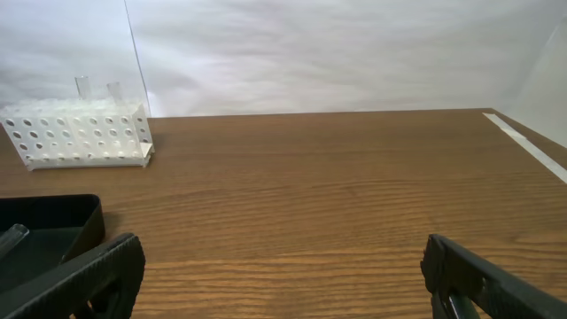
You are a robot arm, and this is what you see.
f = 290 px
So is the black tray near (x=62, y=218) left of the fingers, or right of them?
left
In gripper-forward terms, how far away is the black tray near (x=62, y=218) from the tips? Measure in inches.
6.0
